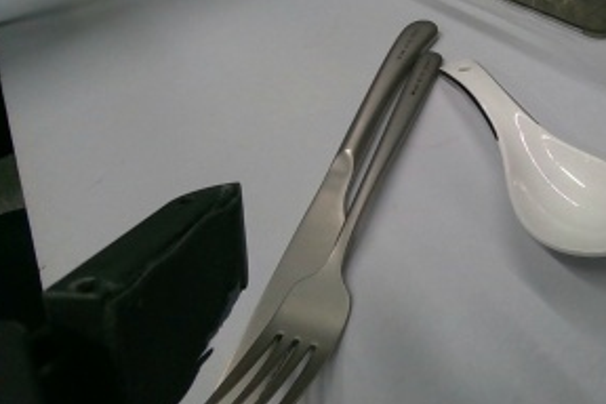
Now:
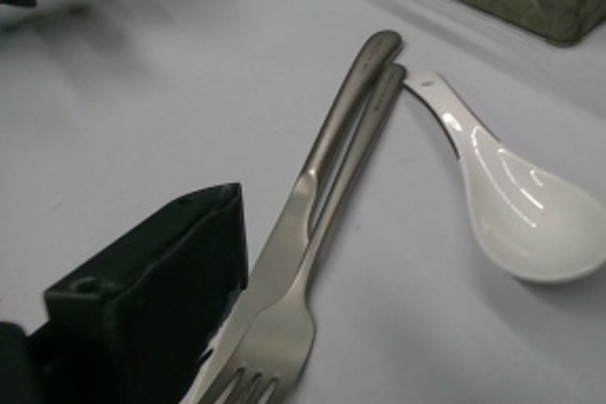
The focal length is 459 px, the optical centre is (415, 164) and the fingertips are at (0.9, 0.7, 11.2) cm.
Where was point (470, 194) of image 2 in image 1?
[509, 175]
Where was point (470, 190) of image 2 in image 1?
[509, 171]
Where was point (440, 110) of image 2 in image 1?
[479, 94]
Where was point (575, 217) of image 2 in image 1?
out of view
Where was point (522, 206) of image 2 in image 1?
[564, 186]
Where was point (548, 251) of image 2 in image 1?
[590, 228]
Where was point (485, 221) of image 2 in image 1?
[525, 200]
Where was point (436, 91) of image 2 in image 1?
[474, 77]
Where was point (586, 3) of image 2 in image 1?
out of view
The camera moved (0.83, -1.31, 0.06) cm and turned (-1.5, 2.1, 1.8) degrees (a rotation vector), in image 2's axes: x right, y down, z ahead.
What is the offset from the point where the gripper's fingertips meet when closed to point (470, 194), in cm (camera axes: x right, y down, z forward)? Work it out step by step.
Same point in image 1: (509, 175)
Lens distortion: small
With the camera's turn undone = (509, 175) rotated by (1.5, -2.1, -1.8) degrees = (492, 160)
Shift in y = 160 − 194 = -34 px
Pixels from centre = 160 − 164 = -4 px
Depth = (focal length × move down − pixels from centre × move ahead) ÷ shift = (459 × (-1.31) − (-4) × 0.06) ÷ (-34) = (-601.29 − (-0.24)) ÷ (-34) = -601.05 ÷ (-34) = 17.7 cm
Right of the camera = (x − centre x) × depth ÷ focal length = (470 − 415) × 17.7 ÷ 459 = 2.1 cm
Down from the camera = (y − centre y) × depth ÷ focal length = (194 − 164) × 17.7 ÷ 459 = 1.2 cm
Offset = (right, down, depth) − fingertips = (2.1, 1.2, 17.7) − (0.9, 0.7, 11.2) = (1.2, 0.5, 6.5) cm
Between the fingers? no
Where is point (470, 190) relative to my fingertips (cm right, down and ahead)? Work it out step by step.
Same point in image 1: (509, 171)
Lens distortion: small
With the camera's turn undone = (509, 171) rotated by (1.5, -2.1, -1.8) degrees = (492, 156)
Shift in y = 156 − 190 = -34 px
Pixels from centre = 156 − 164 = -8 px
Depth = (focal length × move down − pixels from centre × move ahead) ÷ shift = (459 × (-1.31) − (-8) × 0.06) ÷ (-34) = (-601.29 − (-0.48)) ÷ (-34) = -600.81 ÷ (-34) = 17.7 cm
Right of the camera = (x − centre x) × depth ÷ focal length = (470 − 415) × 17.7 ÷ 459 = 2.1 cm
Down from the camera = (y − centre y) × depth ÷ focal length = (190 − 164) × 17.7 ÷ 459 = 1.0 cm
Offset = (right, down, depth) − fingertips = (2.1, 1.0, 17.7) − (0.9, 0.7, 11.2) = (1.2, 0.3, 6.5) cm
Between the fingers? no
